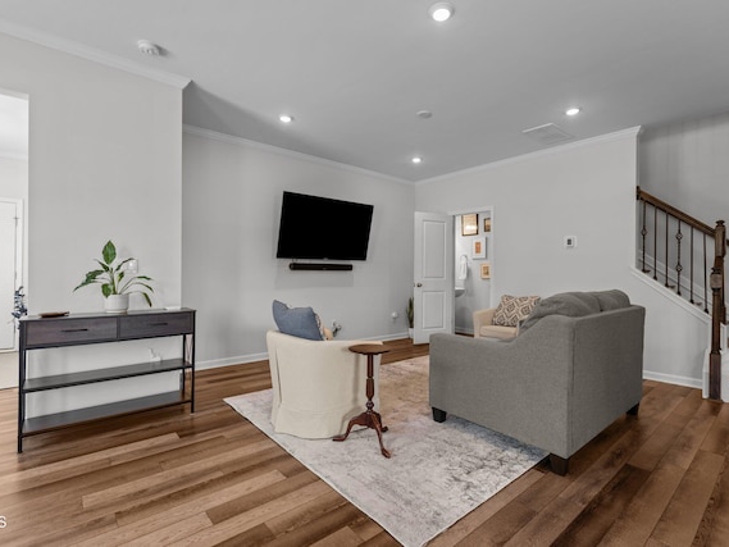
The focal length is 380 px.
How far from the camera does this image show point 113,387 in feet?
9.95

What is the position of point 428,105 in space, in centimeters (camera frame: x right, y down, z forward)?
(63, -164, 365)

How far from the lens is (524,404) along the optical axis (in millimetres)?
2236

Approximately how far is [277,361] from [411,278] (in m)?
4.20

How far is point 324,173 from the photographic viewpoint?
5502mm

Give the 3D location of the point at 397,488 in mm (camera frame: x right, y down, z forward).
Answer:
(180, 1141, 1988)

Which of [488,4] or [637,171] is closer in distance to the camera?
[488,4]

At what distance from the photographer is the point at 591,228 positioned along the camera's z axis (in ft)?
14.6

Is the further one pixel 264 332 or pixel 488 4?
pixel 264 332

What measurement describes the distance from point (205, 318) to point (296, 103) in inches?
102

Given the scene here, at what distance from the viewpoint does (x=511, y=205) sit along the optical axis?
17.2ft

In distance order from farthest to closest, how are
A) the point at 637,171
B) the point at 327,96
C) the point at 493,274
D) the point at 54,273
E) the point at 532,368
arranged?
1. the point at 493,274
2. the point at 637,171
3. the point at 327,96
4. the point at 54,273
5. the point at 532,368

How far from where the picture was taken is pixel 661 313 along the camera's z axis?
3927 mm

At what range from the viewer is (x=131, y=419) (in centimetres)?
295

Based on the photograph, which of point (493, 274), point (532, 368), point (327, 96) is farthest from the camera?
point (493, 274)

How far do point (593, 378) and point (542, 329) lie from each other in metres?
0.51

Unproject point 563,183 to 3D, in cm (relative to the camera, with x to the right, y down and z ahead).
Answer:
(253, -114, 471)

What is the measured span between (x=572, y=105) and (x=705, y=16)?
50.5 inches

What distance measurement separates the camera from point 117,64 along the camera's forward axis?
2995 millimetres

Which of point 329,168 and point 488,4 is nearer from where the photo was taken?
point 488,4

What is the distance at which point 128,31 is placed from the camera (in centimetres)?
265

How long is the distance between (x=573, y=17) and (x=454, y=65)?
86 cm

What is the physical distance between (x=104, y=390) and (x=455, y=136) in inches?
168
